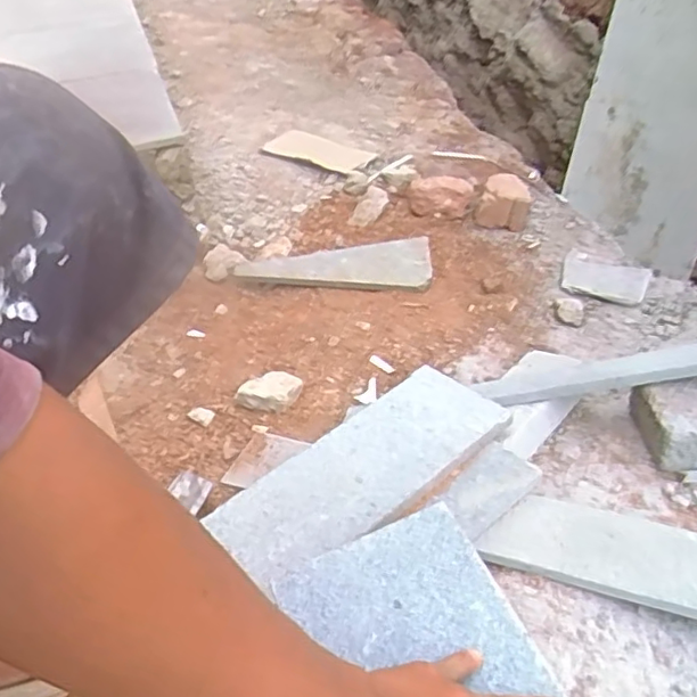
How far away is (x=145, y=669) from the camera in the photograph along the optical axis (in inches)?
9.58

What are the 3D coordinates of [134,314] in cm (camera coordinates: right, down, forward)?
(-11.7, -1.9, 36.2)

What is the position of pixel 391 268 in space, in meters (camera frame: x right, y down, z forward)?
(0.067, -0.125, 1.013)

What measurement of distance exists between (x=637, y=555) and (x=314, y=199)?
2.679 feet

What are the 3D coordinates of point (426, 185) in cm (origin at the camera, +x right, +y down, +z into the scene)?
(13.6, -28.4, 112.9)

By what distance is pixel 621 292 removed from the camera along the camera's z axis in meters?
0.937

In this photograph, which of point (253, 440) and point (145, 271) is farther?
point (253, 440)

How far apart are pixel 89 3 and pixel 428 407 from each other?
4.953 feet

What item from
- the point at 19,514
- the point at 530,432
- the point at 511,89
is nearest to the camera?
the point at 19,514

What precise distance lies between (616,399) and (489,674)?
43.3 centimetres

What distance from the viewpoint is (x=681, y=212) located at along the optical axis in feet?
5.267

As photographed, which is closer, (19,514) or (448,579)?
(19,514)

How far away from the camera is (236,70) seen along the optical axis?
170.8 centimetres

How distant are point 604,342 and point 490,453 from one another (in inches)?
13.20

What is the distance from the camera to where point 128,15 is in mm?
1540

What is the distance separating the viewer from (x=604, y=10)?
1794 mm

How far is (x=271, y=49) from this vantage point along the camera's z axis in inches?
71.70

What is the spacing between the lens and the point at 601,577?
54.2cm

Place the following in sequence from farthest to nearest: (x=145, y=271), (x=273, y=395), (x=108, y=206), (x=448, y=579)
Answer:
1. (x=273, y=395)
2. (x=448, y=579)
3. (x=145, y=271)
4. (x=108, y=206)

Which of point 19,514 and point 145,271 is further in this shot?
point 145,271

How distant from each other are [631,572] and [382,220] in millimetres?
726

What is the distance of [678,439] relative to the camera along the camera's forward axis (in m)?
0.626

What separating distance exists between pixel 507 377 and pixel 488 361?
0.314 feet
